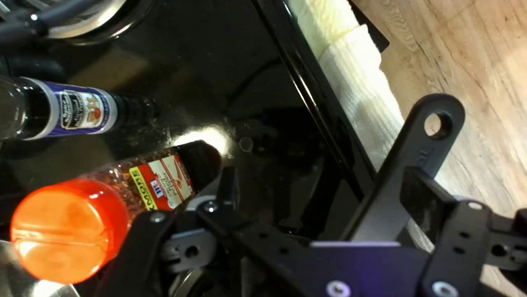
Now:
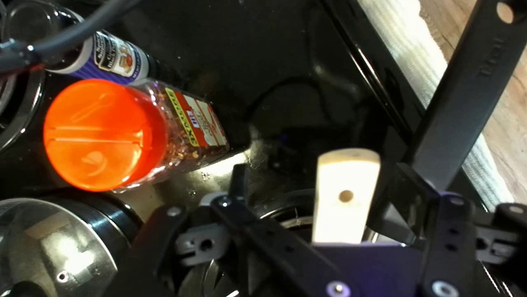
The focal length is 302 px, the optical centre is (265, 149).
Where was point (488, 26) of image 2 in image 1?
[414, 138]
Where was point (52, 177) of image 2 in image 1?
hidden
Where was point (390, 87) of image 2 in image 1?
[344, 146]
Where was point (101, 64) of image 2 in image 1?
[68, 126]
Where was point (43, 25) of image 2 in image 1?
[9, 105]
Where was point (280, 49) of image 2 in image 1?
[246, 103]
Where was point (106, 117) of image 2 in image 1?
[71, 222]
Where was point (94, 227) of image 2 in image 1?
hidden
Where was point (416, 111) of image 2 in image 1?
[366, 168]
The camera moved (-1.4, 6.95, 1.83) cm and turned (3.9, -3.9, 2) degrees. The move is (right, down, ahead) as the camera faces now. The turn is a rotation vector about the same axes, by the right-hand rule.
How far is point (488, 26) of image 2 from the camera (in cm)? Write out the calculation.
Match in image 1: (414, 138)
Lens distortion: small
Without the rotation = (414, 138) rotated by (-3.9, 3.9, -2) degrees = (440, 153)
Parallax in y = 153 - 26 = 127 px
Pixels from centre = 153 - 149 = 4 px
Depth = (focal length * move down - pixels from centre * move ahead) / parallax = (302 * 6.95 - 4 * 1.83) / 127 = (2098.9 - 7.32) / 127 = 2091.58 / 127 = 16.5 cm
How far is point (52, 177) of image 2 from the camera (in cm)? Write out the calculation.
Match in image 1: hidden, so can't triangulate
Depth ~ 33.4 cm
